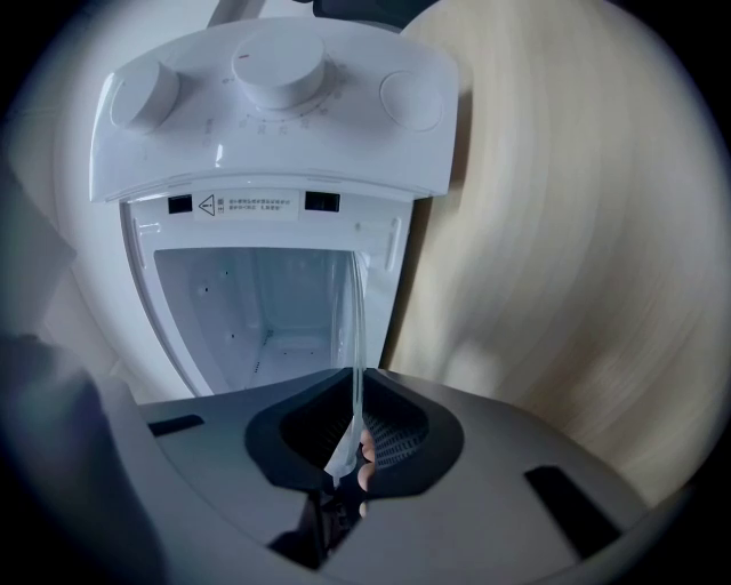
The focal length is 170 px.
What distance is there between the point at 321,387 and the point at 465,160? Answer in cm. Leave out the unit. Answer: 16.4
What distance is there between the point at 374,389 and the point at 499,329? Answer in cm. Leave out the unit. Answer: 7.8
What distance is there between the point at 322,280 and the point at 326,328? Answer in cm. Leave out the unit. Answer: 13.9
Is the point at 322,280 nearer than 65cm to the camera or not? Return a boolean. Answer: True
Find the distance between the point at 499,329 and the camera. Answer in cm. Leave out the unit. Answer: 8.1
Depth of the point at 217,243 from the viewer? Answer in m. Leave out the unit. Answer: 0.097
